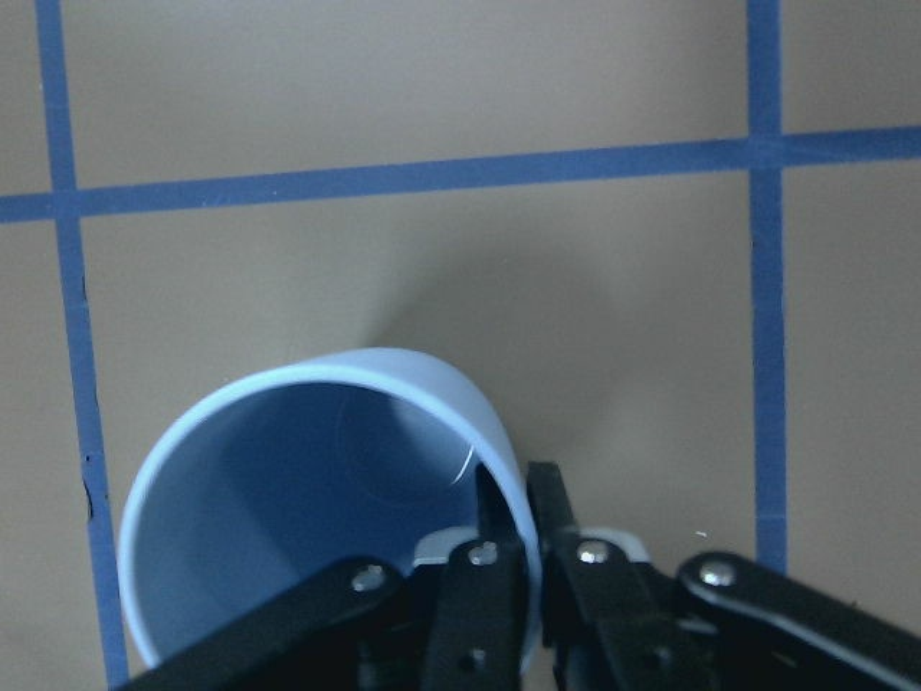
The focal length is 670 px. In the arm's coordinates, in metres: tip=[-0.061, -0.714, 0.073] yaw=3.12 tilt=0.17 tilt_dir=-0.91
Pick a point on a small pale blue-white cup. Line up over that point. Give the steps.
Small pale blue-white cup: at (318, 461)
Where the gripper would land: (520, 506)
Offset right in the picture ≈ -0.068 m
Offset up in the picture ≈ -0.002 m
Picture right, in the arm's axes = (cos(yaw), sin(yaw)) = (cos(3.12), sin(3.12)) = (-1.000, 0.022)
Picture up, in the arm's axes = (-sin(yaw), cos(yaw)) = (-0.022, -1.000)
Move = offset right × picture right + offset up × picture up = -0.068 × (-1.000, 0.022) + (-0.002) × (-0.022, -1.000) = (0.068, 0.001) m
Target = tip + move = (-0.061, -0.714) + (0.068, 0.001) = (0.007, -0.713) m
Length of the move = √(0.068² + 0.001²) = 0.068 m
Already lined up (within 0.02 m)? 0.068 ≥ 0.02, so no
